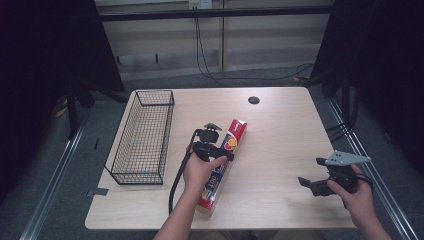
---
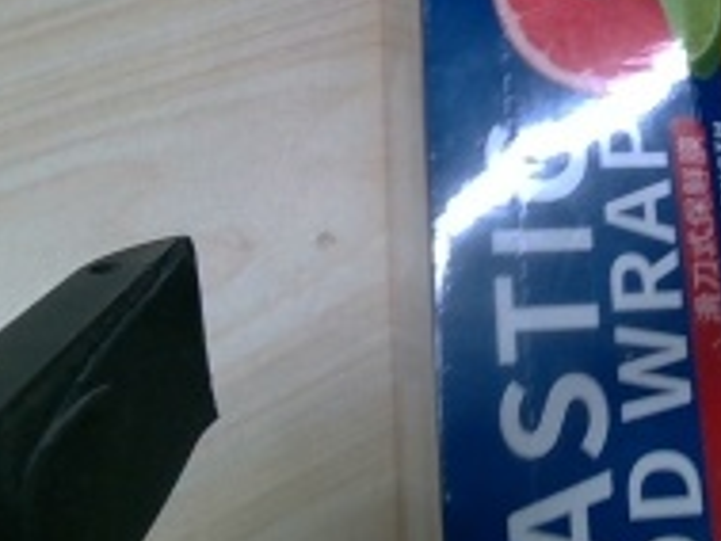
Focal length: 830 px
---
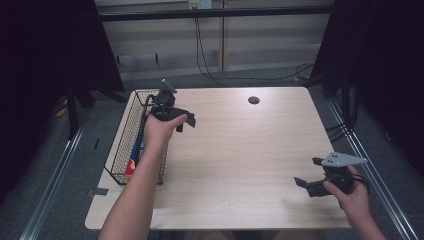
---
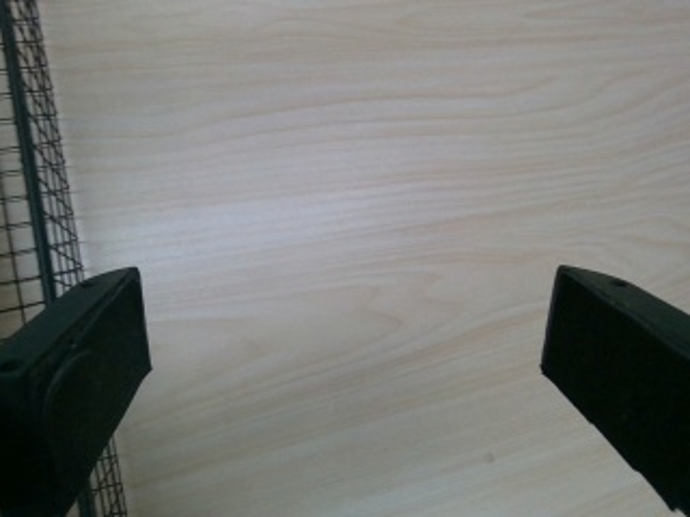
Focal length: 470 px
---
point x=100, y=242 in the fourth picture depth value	21.9 centimetres
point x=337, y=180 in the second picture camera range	16.3 centimetres
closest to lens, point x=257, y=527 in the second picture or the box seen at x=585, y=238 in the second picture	the box seen at x=585, y=238 in the second picture
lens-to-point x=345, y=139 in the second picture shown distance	16.4 centimetres
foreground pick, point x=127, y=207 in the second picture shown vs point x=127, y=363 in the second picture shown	point x=127, y=363 in the second picture shown
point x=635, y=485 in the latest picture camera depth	30.8 centimetres
